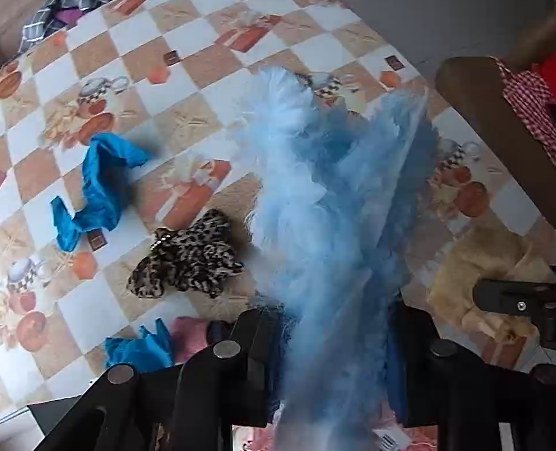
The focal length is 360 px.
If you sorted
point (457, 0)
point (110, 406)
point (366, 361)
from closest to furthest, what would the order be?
point (110, 406) → point (366, 361) → point (457, 0)

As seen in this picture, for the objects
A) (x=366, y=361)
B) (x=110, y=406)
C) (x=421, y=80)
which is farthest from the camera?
(x=421, y=80)

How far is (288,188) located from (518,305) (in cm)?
13.1

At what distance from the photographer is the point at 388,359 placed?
84mm

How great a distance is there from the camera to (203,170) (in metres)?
0.372

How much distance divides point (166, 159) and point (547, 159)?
24.98 inches

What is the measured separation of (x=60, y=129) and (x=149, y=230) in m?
0.197

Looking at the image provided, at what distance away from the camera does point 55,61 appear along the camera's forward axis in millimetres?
410

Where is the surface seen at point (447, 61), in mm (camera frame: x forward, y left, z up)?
(586, -327, 323)

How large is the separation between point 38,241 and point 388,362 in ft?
1.310

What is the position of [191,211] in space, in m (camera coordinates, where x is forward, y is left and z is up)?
(0.357, 0.088, 0.013)

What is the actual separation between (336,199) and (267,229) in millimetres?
25

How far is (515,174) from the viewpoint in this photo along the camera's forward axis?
0.504 metres

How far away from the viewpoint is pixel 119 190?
1.189 ft

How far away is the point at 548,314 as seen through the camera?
107 millimetres

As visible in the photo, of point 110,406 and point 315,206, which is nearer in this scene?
point 110,406

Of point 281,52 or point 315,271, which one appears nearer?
point 315,271

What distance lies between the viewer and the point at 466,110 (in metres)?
0.558

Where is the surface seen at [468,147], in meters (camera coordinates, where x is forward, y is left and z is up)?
(0.385, -0.233, 0.095)

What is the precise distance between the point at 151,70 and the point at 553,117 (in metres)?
0.738

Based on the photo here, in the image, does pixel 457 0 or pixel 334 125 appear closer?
pixel 334 125

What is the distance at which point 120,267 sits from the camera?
0.338 meters

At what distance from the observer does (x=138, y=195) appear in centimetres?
36.1
